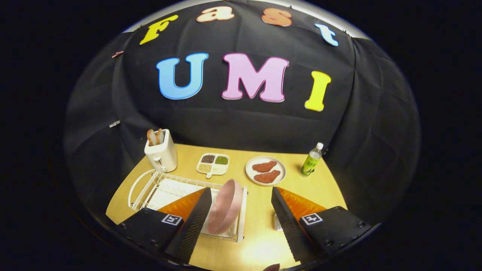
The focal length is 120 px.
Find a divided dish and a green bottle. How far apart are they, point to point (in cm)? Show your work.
Divided dish: at (213, 164), depth ≈ 60.5 cm
Green bottle: at (311, 161), depth ≈ 51.3 cm
Gap in the image plane ≈ 47.5 cm
Depth gap = 60.5 − 51.3 = 9.2 cm
Distance = √(gap in the image plane² + depth gap²) = √(47.5² + 9.2²) = 48.4 cm
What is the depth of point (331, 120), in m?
0.747
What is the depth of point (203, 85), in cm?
59.3
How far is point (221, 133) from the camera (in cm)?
75.9
